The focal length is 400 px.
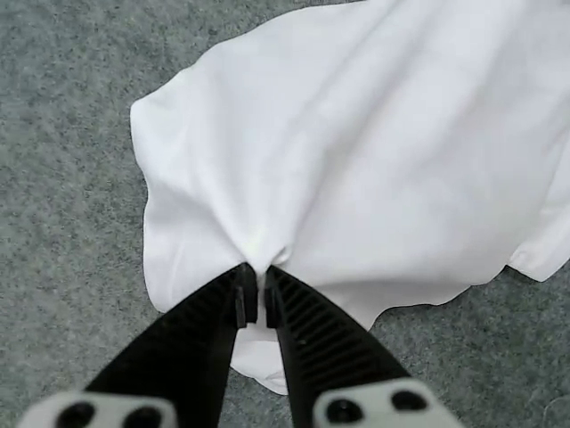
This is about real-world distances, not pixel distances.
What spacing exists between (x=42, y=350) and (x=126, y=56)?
0.622ft

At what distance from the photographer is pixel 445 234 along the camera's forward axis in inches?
6.72

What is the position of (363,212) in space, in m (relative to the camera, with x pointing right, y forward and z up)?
(0.035, 0.160, -0.001)

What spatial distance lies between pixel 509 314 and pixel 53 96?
310 millimetres

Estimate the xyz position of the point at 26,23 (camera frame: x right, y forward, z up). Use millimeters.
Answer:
(-146, 238, 109)

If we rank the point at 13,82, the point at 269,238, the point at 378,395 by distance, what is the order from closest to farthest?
the point at 378,395, the point at 269,238, the point at 13,82

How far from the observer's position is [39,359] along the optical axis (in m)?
0.258

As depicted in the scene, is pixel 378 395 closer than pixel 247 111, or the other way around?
pixel 378 395

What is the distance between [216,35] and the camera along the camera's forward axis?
0.787ft

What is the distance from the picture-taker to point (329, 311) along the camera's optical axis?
0.106 metres

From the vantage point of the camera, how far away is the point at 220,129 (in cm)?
15.8

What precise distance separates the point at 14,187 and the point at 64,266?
5.6 cm

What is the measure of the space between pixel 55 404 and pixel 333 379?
5.3cm

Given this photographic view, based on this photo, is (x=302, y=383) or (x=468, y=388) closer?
(x=302, y=383)

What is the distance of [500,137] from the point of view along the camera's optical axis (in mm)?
176

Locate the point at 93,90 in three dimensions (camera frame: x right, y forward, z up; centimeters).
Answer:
(-10.8, 24.2, 7.0)

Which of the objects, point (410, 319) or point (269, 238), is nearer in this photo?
point (269, 238)

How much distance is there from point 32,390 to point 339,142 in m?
0.252

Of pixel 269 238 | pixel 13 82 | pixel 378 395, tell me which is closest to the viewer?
pixel 378 395

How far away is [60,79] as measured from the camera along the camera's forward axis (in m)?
0.241

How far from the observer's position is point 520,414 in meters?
0.263

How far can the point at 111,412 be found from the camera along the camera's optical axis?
7.2cm

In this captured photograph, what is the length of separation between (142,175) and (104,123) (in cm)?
3.7
